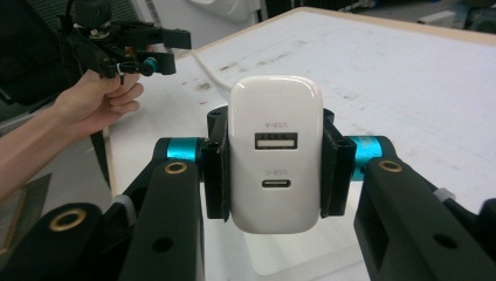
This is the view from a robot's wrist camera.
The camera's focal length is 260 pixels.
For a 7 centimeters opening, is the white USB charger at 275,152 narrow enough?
yep
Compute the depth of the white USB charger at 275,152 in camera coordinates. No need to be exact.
9 centimeters
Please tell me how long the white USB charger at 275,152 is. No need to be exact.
6 centimeters
